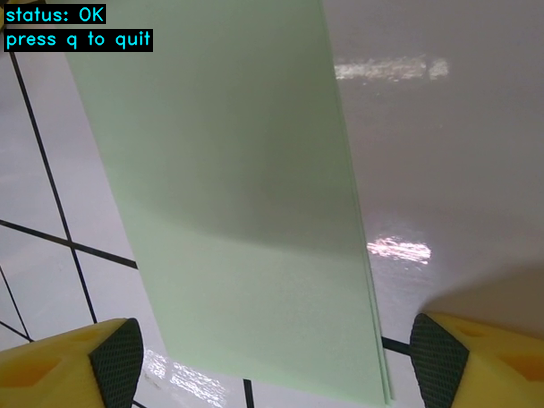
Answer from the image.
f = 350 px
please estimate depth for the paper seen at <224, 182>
4.3 in

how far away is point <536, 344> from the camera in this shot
2.8 in

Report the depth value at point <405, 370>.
3.9 in

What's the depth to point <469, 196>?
3.0 in

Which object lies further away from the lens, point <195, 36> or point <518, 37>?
Point <195, 36>

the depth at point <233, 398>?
5.9 in

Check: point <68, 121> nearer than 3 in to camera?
No

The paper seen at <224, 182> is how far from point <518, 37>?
3.1 in

